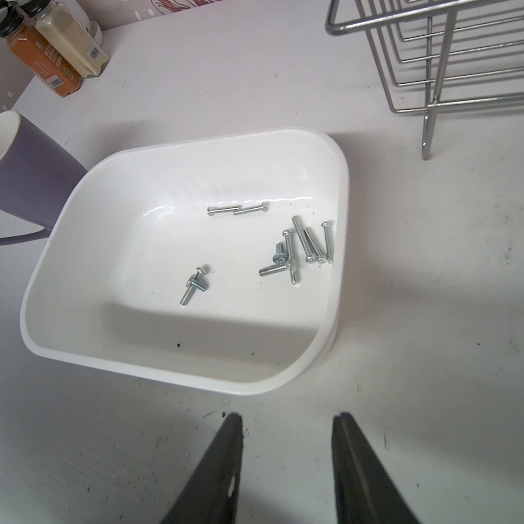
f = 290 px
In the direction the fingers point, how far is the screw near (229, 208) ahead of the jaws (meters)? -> About 0.204 meters
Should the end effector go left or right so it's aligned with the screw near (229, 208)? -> Left
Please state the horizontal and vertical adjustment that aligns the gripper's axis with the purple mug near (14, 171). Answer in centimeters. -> Left: 23.7 centimeters, up: 3.8 centimeters
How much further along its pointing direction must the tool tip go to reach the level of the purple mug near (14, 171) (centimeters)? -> About 19.5 centimeters
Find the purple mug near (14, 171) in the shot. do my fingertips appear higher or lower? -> Lower
